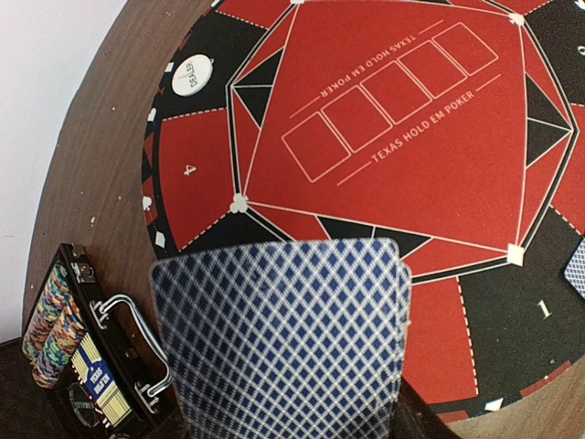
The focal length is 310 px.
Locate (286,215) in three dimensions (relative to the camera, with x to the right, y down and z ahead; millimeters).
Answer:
(-11, -9, 224)

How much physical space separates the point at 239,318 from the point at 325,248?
2.5cm

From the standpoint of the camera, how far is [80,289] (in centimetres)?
25.6

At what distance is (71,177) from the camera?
32.7 cm

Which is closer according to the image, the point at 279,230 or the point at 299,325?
the point at 299,325

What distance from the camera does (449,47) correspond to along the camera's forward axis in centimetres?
19.6

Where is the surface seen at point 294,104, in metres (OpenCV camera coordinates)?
(-0.005, -0.098, 0.231)

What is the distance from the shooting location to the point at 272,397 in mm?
67

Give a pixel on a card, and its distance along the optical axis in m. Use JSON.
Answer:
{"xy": [283, 339], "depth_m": 0.067}

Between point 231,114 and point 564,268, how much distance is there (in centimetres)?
28.7

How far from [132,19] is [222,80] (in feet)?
0.835

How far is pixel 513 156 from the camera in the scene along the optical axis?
6.96 inches

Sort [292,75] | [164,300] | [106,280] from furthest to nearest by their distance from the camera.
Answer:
[106,280] > [292,75] > [164,300]

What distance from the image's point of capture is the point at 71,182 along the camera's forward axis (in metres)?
0.325

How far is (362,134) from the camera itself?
0.212 meters

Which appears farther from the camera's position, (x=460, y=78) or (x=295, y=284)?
(x=460, y=78)

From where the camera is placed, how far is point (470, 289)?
180 mm

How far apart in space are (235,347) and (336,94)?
8.15 inches
